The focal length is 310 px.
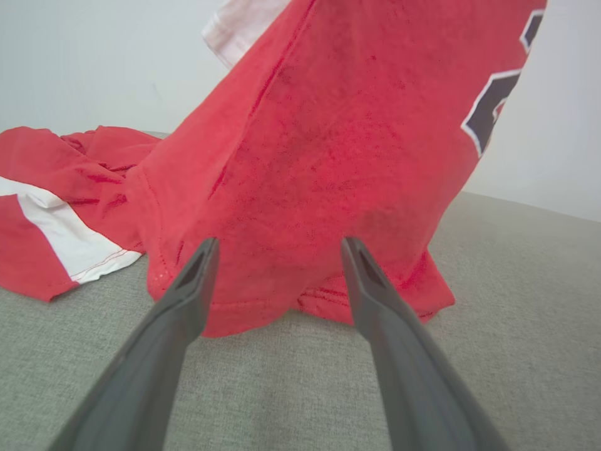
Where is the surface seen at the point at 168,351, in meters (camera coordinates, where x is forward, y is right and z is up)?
(0.067, -0.031, -0.029)

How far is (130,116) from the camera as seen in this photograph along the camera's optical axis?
0.640 m

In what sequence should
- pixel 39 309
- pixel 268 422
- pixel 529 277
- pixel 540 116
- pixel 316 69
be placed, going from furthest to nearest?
pixel 540 116 → pixel 529 277 → pixel 39 309 → pixel 268 422 → pixel 316 69

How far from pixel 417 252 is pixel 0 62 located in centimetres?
89.0

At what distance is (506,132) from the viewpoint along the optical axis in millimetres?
631

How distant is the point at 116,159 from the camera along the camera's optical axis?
0.301m

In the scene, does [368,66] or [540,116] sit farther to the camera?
[540,116]

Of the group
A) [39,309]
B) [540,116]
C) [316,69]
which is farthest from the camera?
[540,116]

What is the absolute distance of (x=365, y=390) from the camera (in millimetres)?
183

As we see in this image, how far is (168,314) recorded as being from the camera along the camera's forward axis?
7.2 cm

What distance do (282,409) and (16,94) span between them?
86.7cm

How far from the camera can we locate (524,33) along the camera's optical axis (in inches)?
6.63

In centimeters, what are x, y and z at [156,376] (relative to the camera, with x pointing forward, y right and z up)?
(6.1, -3.1, -3.3)

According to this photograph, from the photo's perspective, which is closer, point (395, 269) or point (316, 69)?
point (316, 69)

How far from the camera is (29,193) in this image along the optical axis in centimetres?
22.9

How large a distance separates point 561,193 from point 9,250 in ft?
3.052

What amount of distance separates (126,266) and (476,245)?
1.108 feet

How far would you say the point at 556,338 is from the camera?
246mm

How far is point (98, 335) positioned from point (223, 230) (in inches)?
4.63

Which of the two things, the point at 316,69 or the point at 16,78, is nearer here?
the point at 316,69

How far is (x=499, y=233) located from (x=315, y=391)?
1.020 ft

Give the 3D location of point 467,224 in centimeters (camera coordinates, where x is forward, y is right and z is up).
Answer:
(37.3, 19.9, 0.1)

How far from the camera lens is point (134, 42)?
0.569 metres
